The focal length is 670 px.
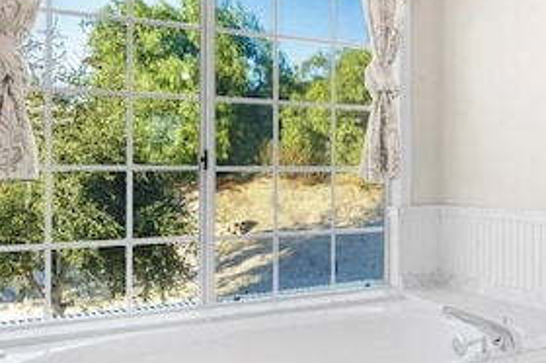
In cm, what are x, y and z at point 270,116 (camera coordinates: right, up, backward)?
(0, 29, -298)

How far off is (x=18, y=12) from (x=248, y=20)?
938mm

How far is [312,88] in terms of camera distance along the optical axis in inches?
121

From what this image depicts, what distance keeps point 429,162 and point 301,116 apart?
26.2 inches

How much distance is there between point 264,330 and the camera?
8.67 ft

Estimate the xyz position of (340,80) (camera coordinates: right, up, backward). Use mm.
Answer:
(319, 470, -3109)

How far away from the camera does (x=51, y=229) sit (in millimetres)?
2653

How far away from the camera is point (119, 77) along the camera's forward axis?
2.73 m

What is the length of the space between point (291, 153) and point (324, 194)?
25 centimetres

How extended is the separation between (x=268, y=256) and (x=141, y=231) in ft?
1.79

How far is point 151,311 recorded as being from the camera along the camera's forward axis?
9.06 ft

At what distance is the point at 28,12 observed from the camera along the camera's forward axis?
2.36 m

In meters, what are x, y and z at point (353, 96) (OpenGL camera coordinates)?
(0.39, 0.40, -3.14)

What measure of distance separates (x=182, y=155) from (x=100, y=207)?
37cm

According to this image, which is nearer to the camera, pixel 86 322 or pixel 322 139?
pixel 86 322

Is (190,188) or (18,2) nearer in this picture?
(18,2)

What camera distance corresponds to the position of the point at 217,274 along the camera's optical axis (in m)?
2.90

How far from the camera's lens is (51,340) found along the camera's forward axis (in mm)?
2438

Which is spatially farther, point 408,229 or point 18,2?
point 408,229

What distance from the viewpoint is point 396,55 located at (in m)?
3.05

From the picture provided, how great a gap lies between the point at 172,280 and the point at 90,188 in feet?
1.60
